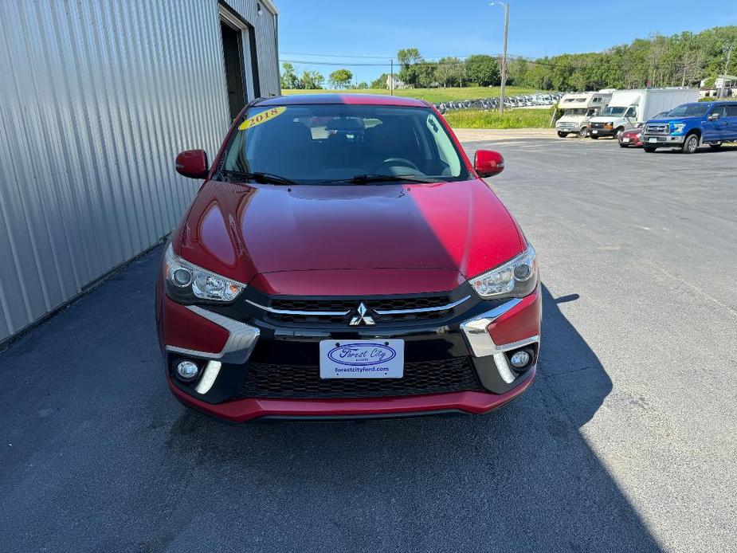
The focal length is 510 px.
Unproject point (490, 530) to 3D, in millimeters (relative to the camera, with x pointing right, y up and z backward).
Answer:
(473, -985, -1975)

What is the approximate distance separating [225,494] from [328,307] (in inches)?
36.6

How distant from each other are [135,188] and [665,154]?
19342mm

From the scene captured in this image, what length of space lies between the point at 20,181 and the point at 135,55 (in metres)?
2.68

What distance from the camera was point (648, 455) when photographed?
2.39m

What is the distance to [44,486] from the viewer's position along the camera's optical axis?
2215 millimetres

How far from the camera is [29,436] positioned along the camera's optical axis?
2.57 metres

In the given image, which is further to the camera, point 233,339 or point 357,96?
point 357,96

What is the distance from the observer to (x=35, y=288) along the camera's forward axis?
3.86 metres

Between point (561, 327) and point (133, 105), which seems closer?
point (561, 327)

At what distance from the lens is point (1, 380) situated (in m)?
3.11

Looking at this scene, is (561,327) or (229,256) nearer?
(229,256)

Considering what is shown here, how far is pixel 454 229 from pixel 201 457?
160cm

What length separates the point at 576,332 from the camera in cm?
371

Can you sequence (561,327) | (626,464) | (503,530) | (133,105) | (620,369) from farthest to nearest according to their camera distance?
(133,105)
(561,327)
(620,369)
(626,464)
(503,530)

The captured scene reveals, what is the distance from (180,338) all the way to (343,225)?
87cm

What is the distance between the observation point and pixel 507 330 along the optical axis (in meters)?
2.14

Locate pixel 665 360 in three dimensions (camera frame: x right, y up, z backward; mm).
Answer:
(1927, -545, -3301)

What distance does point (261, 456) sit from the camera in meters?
2.39

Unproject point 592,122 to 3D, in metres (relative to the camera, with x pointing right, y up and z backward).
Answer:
(11.99, 8.25, -27.25)

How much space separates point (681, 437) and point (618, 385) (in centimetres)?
51

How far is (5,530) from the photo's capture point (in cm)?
198

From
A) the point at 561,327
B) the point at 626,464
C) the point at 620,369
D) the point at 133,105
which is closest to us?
the point at 626,464
